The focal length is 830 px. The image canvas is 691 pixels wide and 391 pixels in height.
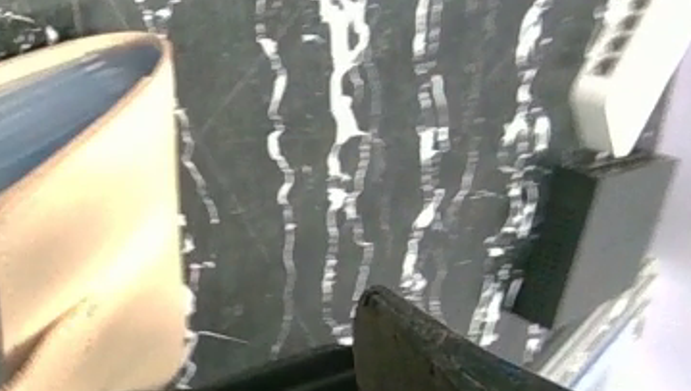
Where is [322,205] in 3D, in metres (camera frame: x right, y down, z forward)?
(-0.010, 0.004, 0.329)

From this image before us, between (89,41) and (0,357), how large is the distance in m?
0.081

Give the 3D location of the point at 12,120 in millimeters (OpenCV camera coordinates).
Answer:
(-75, -17, 178)

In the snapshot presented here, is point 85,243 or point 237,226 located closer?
point 85,243

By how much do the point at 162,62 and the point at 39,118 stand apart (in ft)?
0.114

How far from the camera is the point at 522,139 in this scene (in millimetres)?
471

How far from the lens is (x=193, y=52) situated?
0.243 metres

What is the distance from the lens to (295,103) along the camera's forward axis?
29.2 cm

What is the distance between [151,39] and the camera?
0.210 m

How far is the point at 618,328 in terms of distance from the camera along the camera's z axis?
2.567 feet

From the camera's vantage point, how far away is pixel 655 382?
846 millimetres

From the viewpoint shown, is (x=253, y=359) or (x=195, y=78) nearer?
(x=195, y=78)

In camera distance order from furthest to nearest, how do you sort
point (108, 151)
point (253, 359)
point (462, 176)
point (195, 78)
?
point (462, 176), point (253, 359), point (195, 78), point (108, 151)

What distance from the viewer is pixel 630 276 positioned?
65.2 cm

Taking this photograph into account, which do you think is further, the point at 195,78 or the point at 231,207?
the point at 231,207

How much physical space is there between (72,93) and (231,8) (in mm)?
74

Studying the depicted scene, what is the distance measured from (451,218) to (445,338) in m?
0.318

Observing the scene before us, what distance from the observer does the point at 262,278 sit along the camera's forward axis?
12.26 inches

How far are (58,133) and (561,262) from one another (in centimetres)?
40.6

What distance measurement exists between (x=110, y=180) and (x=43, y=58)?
3.4cm

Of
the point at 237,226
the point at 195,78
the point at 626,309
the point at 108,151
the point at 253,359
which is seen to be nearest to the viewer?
the point at 108,151

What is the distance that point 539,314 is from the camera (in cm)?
54.8

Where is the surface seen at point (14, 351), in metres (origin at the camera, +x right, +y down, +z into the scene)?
(-0.074, 0.035, 0.176)
